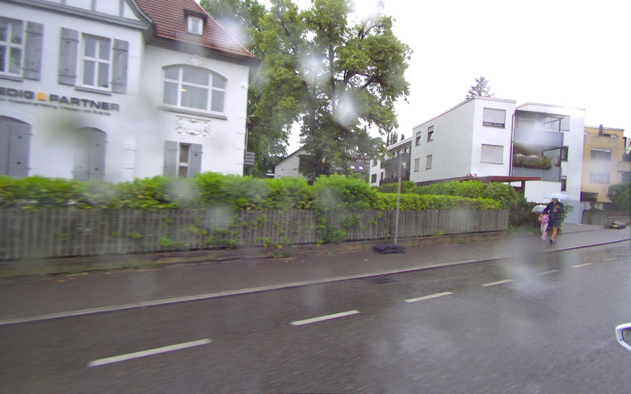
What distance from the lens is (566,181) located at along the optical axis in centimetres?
3099

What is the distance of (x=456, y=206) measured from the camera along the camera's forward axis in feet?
39.6

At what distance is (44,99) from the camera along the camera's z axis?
11772 millimetres

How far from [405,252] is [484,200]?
505cm

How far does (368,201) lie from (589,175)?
45.7 m

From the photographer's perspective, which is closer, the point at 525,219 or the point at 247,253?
the point at 247,253

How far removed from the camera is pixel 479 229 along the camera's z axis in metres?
12.3

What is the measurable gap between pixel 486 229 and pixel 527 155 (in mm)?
18095

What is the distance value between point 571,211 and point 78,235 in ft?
126

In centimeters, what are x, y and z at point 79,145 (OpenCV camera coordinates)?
(-897, -193, 1215)

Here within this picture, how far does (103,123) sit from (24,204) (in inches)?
332

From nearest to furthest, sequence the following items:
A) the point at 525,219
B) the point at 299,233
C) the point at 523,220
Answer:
the point at 299,233, the point at 523,220, the point at 525,219

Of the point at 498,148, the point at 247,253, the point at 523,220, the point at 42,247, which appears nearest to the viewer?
the point at 42,247

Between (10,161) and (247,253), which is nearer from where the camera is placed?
(247,253)

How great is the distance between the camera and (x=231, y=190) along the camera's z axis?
7.11 metres

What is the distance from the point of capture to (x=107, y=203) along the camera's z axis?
19.9 feet

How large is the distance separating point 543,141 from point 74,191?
102 ft

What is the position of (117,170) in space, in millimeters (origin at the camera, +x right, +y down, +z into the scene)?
(-7879, -1100, 12689)

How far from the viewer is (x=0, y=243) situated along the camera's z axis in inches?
203

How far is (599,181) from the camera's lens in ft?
133

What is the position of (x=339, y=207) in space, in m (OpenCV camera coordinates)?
(0.58, 0.19, 8.57)

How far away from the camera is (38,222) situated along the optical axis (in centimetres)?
542

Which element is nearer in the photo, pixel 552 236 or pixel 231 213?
pixel 231 213
